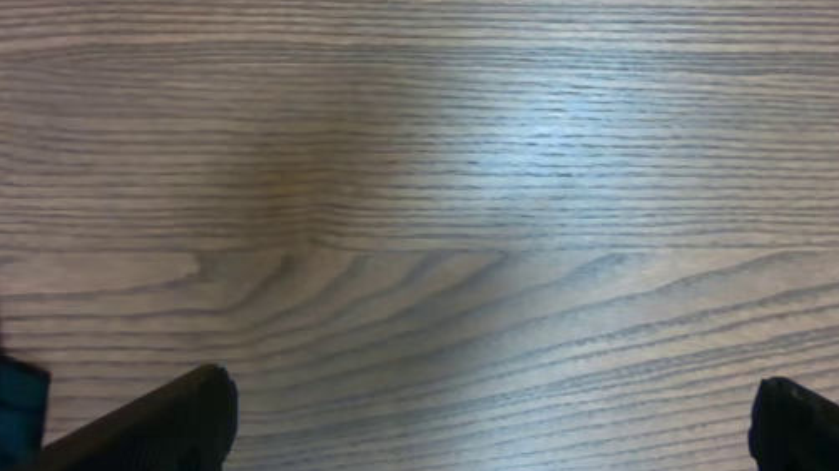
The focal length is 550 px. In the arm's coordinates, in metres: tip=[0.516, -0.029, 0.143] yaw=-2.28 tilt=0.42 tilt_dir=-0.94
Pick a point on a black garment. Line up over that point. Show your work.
Black garment: pixel (2, 384)
Spot straight below the gripper: (462, 263)
Offset right in the image ≈ -0.189 m
Offset up in the image ≈ -0.049 m
Image right, in the arm's axes = (cos(yaw), sin(yaw)) = (cos(-2.28), sin(-2.28)) = (-0.651, -0.759)
Image up, in the arm's axes = (-sin(yaw), cos(yaw)) = (0.759, -0.651)
Move = offset right · image right + offset up · image up = -0.189 · (-0.651, -0.759) + (-0.049) · (0.759, -0.651) = (0.086, 0.175) m
Goal = tip + move = (0.516, -0.029) + (0.086, 0.175) = (0.602, 0.146) m
Length of the move = √(0.086² + 0.175²) = 0.195 m
Lined up already (within 0.02 m)? 0.195 ≥ 0.02, so no
